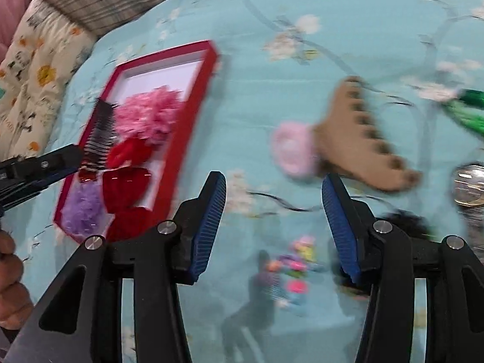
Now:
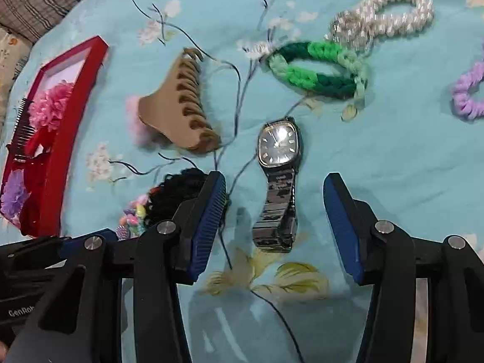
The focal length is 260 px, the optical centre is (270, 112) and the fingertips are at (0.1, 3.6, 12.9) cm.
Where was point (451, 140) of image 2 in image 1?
out of view
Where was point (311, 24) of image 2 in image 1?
[479, 73]
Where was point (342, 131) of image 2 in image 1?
out of view
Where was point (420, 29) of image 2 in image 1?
out of view
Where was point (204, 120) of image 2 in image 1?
[404, 161]
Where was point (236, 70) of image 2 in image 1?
[412, 108]
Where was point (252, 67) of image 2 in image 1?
[428, 108]
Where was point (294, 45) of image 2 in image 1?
[472, 93]
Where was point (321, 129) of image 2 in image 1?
out of view
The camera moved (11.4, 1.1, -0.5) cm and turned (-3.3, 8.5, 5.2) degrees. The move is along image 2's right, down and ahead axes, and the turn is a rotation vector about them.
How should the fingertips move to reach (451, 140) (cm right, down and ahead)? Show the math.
In image 1: out of view, so can't triangulate
Depth by eye ≈ 11.3 cm
Right of the camera ≈ 9.6 cm
Down from the camera ≈ 1.5 cm
Offset = (right, down, depth) - fingertips = (9.6, 1.5, 11.3) - (0.1, 3.6, 12.9) = (9.5, -2.1, -1.6) cm
Is that point where the fingertips would close? no
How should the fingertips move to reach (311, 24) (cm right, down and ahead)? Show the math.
In image 1: (479, 73)
Lens distortion: too large to triangulate
Depth by eye ≈ 19.5 cm
Right of the camera ≈ 3.2 cm
Down from the camera ≈ -7.0 cm
Offset = (right, down, depth) - fingertips = (3.2, -7.0, 19.5) - (0.1, 3.6, 12.9) = (3.1, -10.6, 6.6) cm
Is that point where the fingertips would close? no
